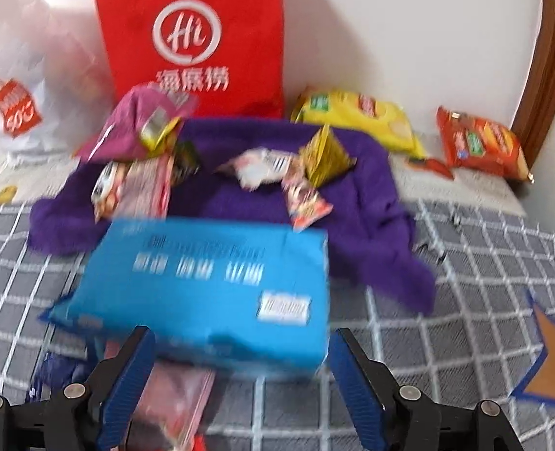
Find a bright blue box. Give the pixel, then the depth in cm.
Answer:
[207,288], 15.8 cm

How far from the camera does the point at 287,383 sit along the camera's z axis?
0.174 meters

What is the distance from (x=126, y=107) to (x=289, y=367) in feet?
0.796

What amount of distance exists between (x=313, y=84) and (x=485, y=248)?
0.338 m

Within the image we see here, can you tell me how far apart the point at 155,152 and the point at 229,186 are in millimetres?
91

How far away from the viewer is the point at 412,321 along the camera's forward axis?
0.692ft

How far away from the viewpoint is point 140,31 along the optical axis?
0.283 metres

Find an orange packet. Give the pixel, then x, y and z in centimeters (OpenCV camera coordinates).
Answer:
[480, 141], at (32.6, -14.0, 38.7)

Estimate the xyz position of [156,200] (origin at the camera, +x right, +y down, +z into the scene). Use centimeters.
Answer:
(-10.4, -2.3, 24.7)

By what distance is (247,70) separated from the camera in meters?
0.323

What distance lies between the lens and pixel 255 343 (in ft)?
0.464

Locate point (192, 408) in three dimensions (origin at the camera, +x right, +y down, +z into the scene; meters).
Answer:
(-0.049, 0.110, 0.151)

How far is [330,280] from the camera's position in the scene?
0.237 meters

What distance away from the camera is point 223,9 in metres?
0.267

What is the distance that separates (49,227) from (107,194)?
0.067 m

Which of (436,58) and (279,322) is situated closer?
(279,322)

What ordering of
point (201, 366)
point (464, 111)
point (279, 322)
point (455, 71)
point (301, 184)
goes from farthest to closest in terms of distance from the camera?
point (464, 111), point (455, 71), point (301, 184), point (201, 366), point (279, 322)

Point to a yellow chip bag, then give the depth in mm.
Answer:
(359,116), 381 mm

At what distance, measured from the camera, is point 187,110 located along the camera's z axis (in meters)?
0.269

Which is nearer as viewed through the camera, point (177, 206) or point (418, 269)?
point (418, 269)
